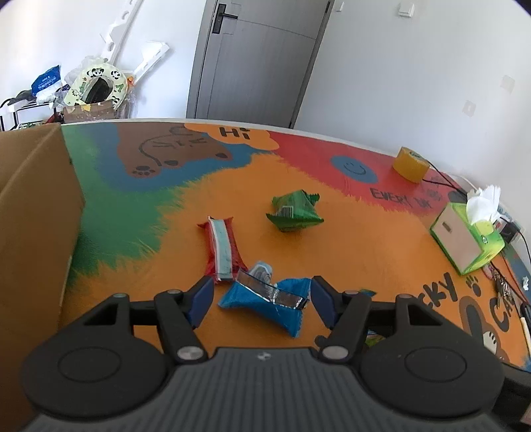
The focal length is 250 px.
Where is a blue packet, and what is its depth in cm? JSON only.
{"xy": [281, 303], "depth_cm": 15.5}
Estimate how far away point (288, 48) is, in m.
1.457
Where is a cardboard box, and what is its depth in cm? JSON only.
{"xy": [54, 210], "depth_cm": 11.4}
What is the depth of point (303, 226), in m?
0.233
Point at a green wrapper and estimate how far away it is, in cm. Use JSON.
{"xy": [295, 212], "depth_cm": 22.7}
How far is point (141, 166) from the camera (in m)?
0.272
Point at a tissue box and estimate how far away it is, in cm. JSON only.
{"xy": [469, 246], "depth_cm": 25.0}
